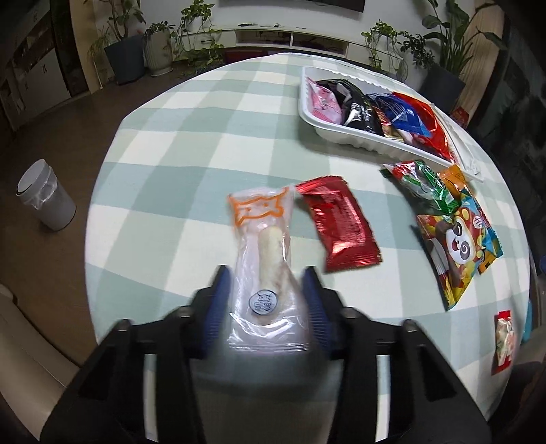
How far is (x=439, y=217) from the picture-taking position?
0.141 m

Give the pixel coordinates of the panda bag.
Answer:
(457,246)

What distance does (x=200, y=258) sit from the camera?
13.4 cm

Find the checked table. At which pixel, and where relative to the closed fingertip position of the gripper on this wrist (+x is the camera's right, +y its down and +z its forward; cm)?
(191, 143), offset (-7.5, -11.0, 6.5)

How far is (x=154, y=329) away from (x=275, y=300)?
0.228 ft

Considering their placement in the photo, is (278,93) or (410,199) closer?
(410,199)

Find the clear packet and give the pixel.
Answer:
(263, 253)

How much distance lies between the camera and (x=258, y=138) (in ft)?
0.668

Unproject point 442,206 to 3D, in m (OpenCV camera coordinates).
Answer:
(0.168, -0.011, 0.147)

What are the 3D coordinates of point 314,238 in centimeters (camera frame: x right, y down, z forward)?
(3.4, 1.4, 14.4)

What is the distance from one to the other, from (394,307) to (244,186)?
14.6 centimetres

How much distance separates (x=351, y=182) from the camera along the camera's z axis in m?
0.180

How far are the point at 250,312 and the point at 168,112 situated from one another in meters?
0.259

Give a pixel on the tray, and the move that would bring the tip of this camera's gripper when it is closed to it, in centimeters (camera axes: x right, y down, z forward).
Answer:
[345, 135], offset (8.0, -11.8, 5.8)

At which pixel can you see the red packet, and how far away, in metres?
[338, 225], 0.141 metres

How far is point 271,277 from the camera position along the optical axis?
0.124 metres

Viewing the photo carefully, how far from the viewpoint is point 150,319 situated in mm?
109

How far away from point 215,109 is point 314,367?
10.99 inches

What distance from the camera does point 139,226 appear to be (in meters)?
0.144

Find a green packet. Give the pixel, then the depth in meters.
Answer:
[420,181], 0.164 meters

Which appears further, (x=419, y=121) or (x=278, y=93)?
(x=278, y=93)

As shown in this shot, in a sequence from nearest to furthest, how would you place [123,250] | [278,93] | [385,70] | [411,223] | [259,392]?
[259,392]
[123,250]
[411,223]
[278,93]
[385,70]

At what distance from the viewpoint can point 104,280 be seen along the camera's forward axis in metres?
0.117
